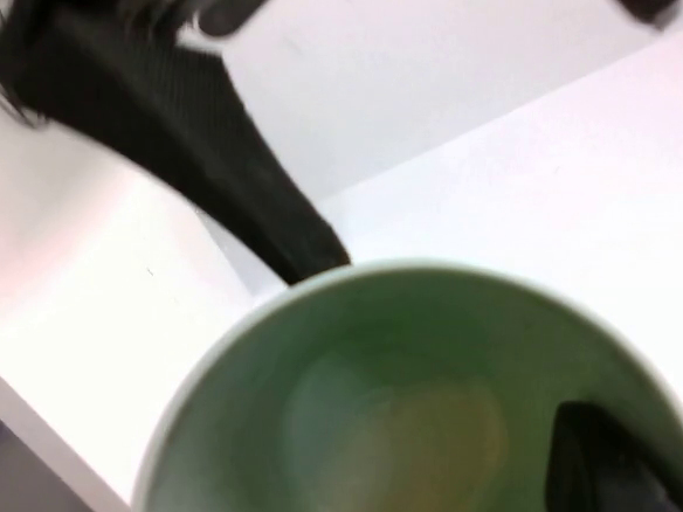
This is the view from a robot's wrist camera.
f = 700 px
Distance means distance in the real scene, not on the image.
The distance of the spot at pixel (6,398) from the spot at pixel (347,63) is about 720 mm.
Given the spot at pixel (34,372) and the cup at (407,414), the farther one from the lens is the spot at pixel (34,372).
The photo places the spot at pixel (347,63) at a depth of 1115 mm.
